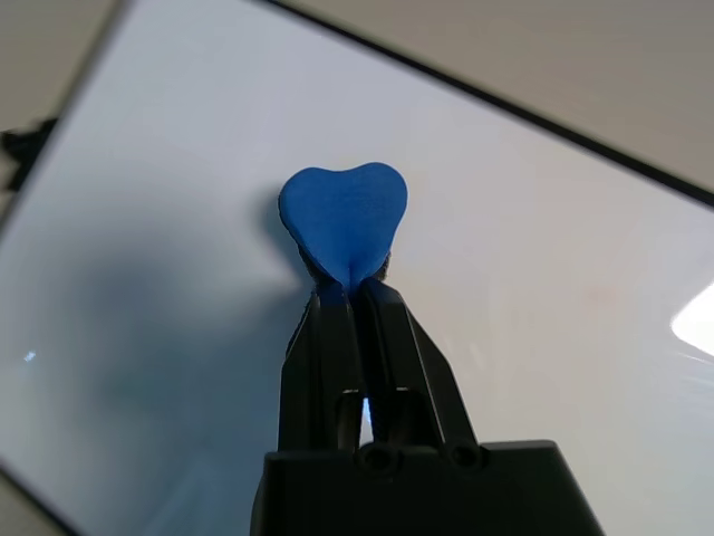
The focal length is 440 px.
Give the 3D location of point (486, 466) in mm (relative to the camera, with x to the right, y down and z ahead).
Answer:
(20, 30, 65)

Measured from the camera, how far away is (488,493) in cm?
6.1

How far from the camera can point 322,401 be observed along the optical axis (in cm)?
7.7

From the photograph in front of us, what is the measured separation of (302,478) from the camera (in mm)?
63

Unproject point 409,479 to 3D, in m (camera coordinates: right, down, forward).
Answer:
(0.008, 0.030, 0.062)

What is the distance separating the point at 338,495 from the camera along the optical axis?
61 mm

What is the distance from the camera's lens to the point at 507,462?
0.216 feet

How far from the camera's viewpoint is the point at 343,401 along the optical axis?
3.07 inches

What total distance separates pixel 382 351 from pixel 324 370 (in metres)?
0.014

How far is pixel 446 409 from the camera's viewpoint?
0.078 meters

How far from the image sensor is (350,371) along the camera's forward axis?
0.083m

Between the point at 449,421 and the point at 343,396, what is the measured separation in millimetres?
19
